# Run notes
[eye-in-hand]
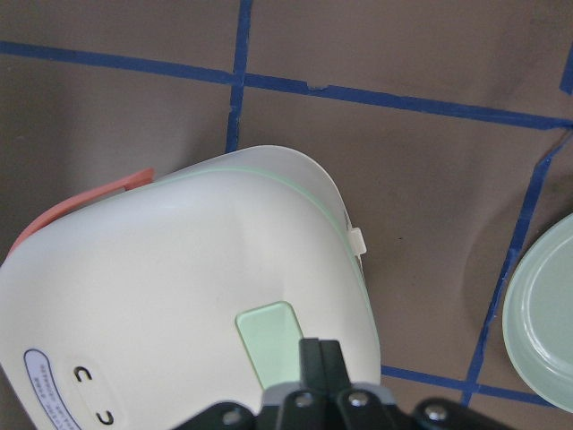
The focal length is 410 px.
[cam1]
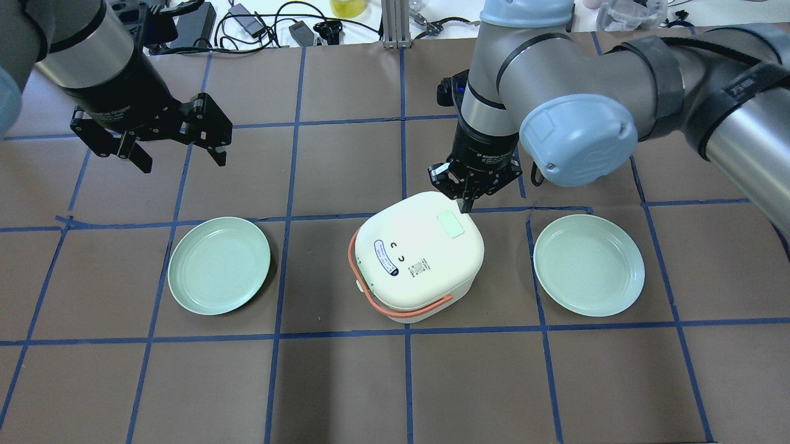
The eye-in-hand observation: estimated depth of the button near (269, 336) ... 17.6 cm
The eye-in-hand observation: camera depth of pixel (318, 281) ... 17.6 cm
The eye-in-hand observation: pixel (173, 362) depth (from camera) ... 18.4 cm
